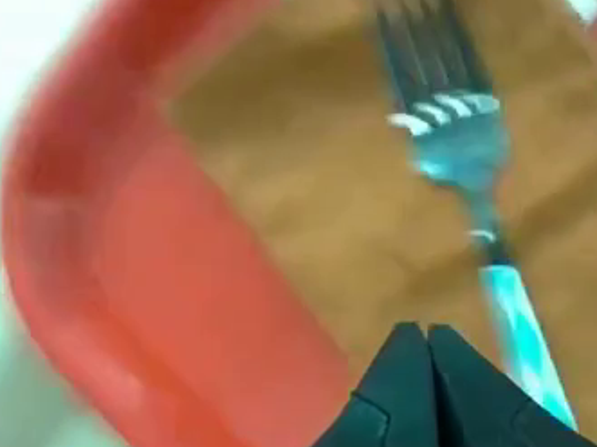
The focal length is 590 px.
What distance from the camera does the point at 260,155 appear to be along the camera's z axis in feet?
0.622

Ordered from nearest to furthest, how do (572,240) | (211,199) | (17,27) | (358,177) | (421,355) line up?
1. (421,355)
2. (572,240)
3. (358,177)
4. (211,199)
5. (17,27)

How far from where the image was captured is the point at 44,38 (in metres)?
0.229

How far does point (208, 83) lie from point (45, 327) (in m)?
0.099

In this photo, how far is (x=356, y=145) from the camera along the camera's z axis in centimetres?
18.1

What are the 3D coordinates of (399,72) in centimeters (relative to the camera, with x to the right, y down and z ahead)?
(3.0, -4.5, 17.4)

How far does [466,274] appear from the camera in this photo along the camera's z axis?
171 mm

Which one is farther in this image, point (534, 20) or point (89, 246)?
point (89, 246)

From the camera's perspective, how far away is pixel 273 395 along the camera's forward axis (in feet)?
0.655

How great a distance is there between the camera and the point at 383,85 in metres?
0.176

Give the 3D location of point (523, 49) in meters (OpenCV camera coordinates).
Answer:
(0.065, -0.050, 0.163)

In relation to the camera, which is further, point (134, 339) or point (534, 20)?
point (134, 339)

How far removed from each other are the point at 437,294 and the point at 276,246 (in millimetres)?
54

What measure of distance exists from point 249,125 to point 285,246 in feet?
0.129

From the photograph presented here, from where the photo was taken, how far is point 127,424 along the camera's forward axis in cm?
19.9

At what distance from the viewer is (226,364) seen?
0.205 metres

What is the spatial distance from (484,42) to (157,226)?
124 mm

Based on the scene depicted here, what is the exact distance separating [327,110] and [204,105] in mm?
39

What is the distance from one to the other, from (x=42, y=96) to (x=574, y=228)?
17.4 cm

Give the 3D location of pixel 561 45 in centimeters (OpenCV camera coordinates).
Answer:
(7.5, -5.1, 15.9)

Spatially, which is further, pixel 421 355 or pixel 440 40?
pixel 440 40

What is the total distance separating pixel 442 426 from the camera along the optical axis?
0.081 meters

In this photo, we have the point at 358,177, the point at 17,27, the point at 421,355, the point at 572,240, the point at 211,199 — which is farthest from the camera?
the point at 17,27
